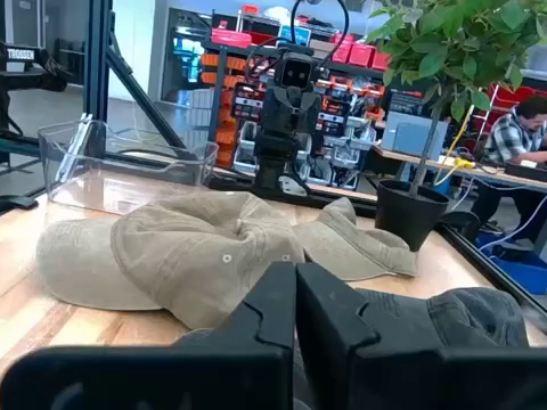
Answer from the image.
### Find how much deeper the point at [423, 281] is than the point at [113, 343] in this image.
23.5cm

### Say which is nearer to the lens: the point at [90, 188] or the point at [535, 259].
The point at [90, 188]

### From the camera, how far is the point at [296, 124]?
54.9cm

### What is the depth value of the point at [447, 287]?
54.3cm

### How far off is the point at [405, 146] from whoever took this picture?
237.1cm

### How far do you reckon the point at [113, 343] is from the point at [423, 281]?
42.9cm

